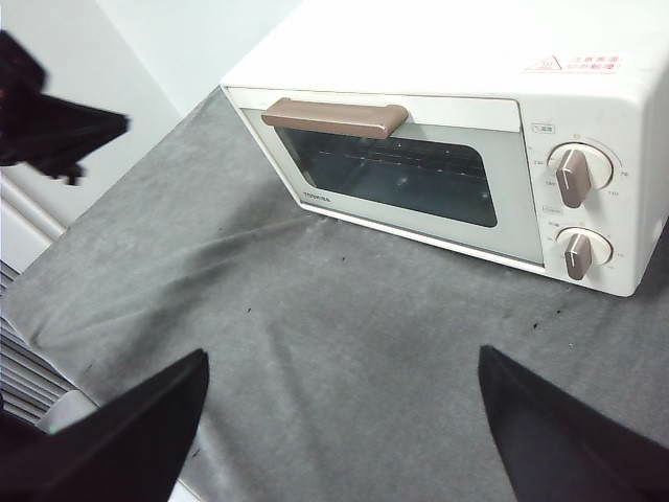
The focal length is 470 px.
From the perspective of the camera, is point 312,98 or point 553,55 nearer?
point 553,55

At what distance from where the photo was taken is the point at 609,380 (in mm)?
342

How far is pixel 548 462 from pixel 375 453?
309mm

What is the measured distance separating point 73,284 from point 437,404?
57.3 centimetres

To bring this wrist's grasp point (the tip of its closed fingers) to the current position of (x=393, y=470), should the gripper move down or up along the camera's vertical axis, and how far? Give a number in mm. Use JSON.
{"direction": "down", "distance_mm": 138}

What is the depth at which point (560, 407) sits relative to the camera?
88mm

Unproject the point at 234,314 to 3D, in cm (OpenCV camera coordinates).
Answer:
(-12.2, 7.3, 53.0)

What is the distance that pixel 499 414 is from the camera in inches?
4.25

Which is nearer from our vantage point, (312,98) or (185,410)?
(185,410)

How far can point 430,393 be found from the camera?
38.6 centimetres

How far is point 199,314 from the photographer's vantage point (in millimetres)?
553

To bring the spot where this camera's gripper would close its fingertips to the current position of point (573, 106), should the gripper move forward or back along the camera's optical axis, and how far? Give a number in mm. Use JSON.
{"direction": "forward", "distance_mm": 130}

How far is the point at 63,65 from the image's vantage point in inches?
54.37

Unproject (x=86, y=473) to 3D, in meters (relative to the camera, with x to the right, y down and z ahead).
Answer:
(-0.040, 0.035, 0.074)

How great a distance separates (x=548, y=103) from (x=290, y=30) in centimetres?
29.0

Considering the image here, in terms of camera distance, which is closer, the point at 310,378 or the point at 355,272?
the point at 310,378

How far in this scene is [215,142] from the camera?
2.679ft

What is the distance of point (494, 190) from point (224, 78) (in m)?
0.277

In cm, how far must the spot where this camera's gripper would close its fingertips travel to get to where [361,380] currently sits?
30.8

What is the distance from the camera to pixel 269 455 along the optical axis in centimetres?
40.5

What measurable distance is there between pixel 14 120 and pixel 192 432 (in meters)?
0.354

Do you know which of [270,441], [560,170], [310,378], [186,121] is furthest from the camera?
[186,121]

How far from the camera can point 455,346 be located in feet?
1.327

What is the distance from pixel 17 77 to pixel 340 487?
1.289 feet

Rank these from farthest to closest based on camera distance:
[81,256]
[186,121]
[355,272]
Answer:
[186,121], [81,256], [355,272]

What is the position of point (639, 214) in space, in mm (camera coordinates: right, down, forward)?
(179, -21, 286)

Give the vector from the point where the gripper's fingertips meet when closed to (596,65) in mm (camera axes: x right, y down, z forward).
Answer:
(135, -129, 131)
